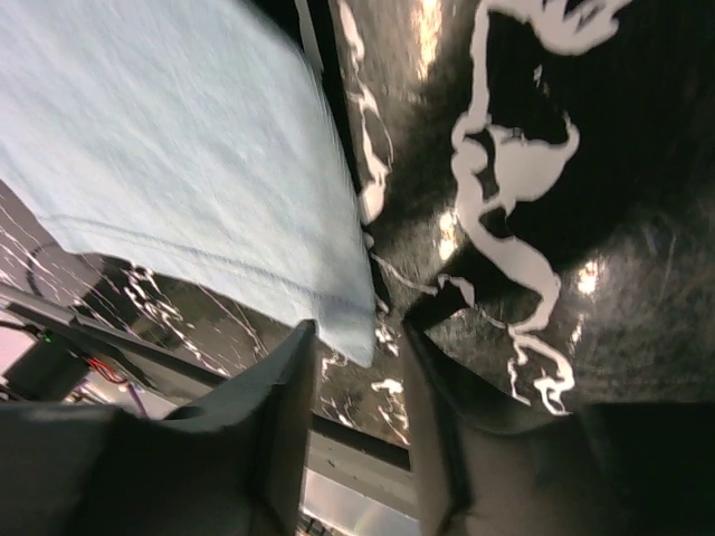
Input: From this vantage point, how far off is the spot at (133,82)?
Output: 118 millimetres
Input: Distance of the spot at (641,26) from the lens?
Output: 61 millimetres
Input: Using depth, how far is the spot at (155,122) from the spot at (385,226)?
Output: 75 millimetres
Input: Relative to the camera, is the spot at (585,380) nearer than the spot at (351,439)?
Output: Yep
